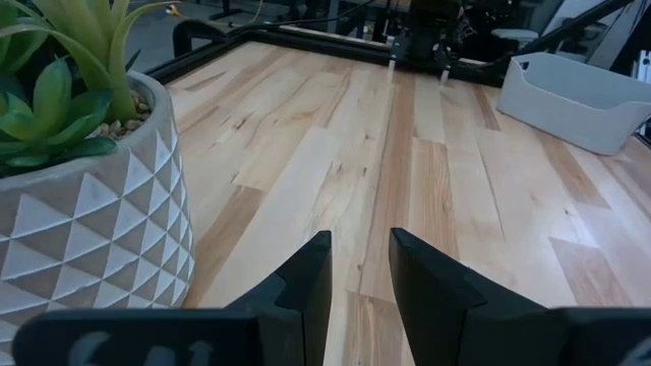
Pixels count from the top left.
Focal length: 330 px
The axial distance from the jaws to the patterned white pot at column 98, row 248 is 0.7 in.
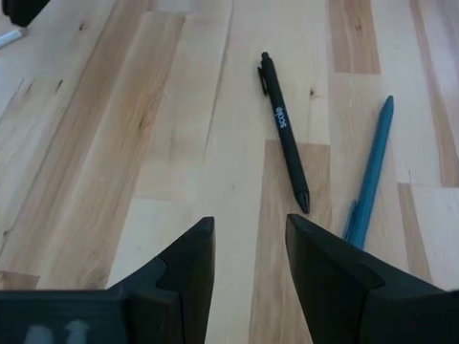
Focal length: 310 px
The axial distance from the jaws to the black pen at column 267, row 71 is 6.8 in.
